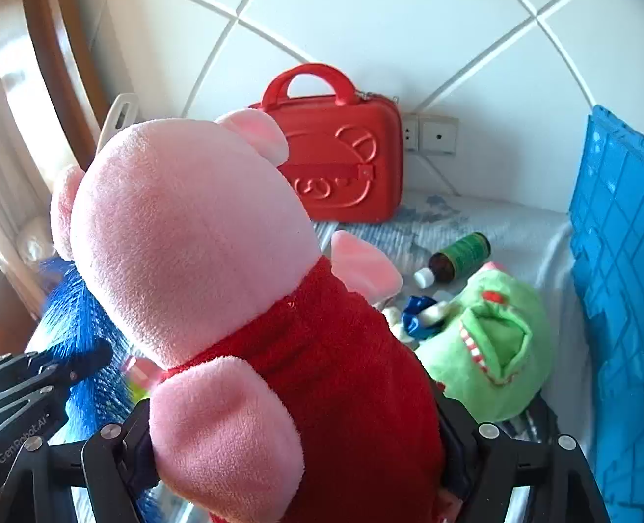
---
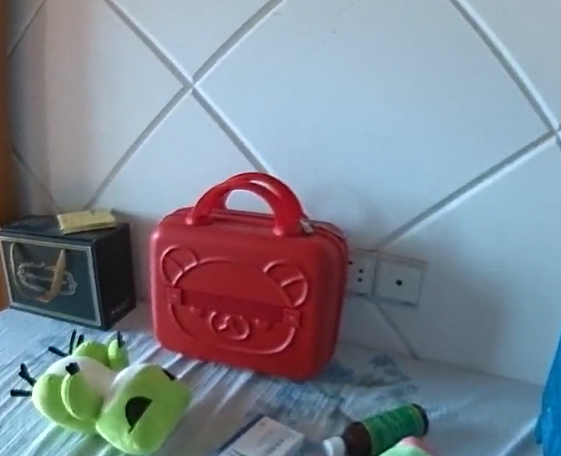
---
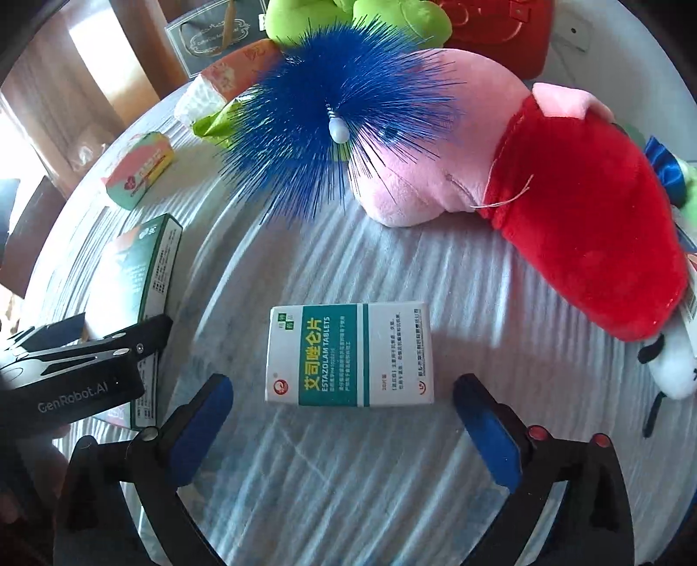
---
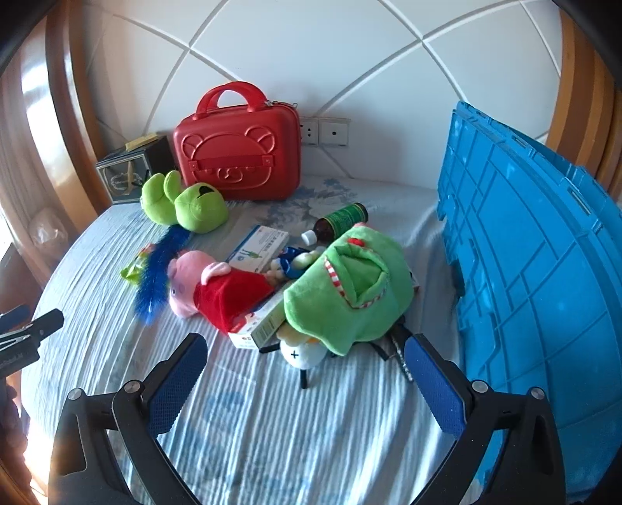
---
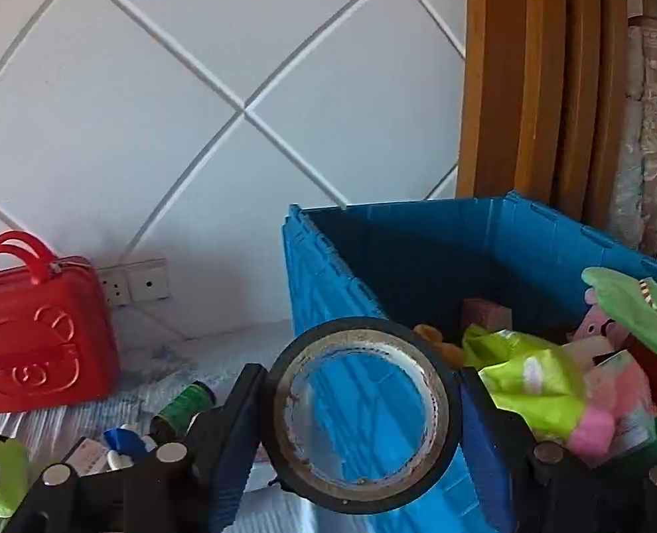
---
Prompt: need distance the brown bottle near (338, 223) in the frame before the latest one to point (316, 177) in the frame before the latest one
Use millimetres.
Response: Looks like 256 mm.

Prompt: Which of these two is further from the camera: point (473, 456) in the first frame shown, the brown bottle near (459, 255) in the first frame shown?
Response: The brown bottle near (459, 255) in the first frame shown is farther.

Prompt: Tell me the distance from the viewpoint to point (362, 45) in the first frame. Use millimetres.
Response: Around 451 mm.

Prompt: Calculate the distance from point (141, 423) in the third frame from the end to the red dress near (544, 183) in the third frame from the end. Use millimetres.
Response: I get 205 mm.

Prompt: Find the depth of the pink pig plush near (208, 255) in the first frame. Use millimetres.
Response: I'd say 71 mm.

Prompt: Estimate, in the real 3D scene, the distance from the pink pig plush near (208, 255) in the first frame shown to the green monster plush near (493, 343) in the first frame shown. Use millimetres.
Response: 259 mm or so.

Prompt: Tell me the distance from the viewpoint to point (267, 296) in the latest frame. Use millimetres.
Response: About 787 mm from the camera.

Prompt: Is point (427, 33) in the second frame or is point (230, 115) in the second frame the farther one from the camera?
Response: point (230, 115) in the second frame

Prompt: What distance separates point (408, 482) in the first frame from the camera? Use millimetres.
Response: About 63 mm from the camera.

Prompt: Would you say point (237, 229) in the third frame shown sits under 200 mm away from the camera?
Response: Yes.

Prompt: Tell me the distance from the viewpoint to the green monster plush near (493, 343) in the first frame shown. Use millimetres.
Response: Somewhere near 236 mm.

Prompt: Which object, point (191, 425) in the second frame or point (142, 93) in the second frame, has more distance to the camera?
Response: I think point (142, 93) in the second frame.

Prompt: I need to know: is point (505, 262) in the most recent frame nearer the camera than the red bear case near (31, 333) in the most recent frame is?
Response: No.

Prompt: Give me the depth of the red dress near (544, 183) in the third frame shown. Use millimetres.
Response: 71 mm, roughly.

